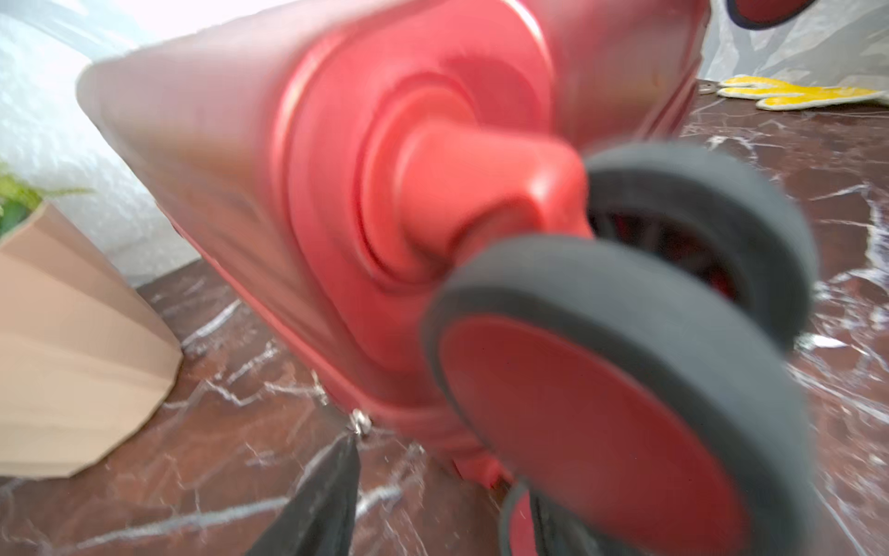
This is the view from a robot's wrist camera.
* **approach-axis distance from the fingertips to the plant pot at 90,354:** 15 cm
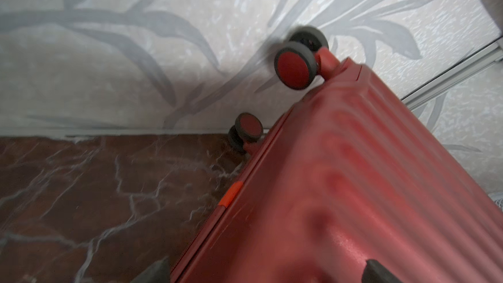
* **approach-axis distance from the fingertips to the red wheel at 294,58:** 20 cm
